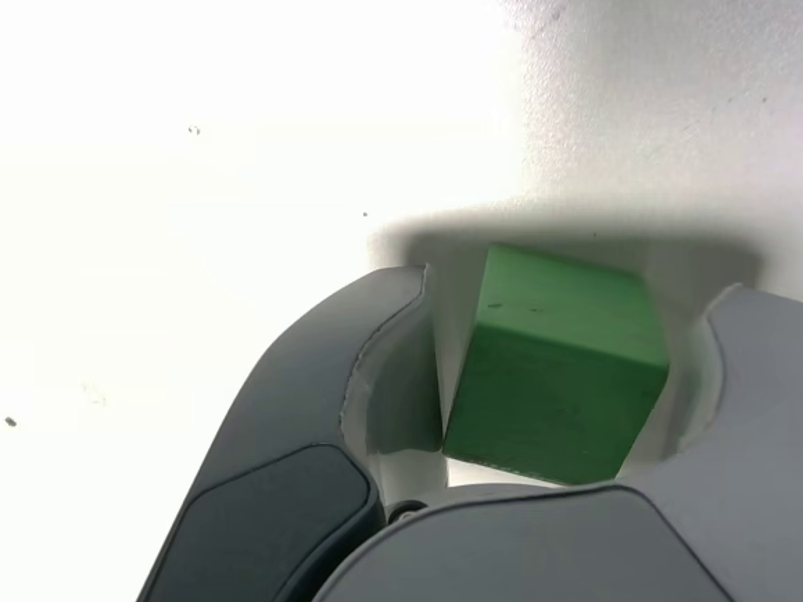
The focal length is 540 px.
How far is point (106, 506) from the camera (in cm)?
23.7
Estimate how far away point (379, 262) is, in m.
0.148
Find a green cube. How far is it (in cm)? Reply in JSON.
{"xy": [555, 364], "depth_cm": 10.7}
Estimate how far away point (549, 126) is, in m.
0.122
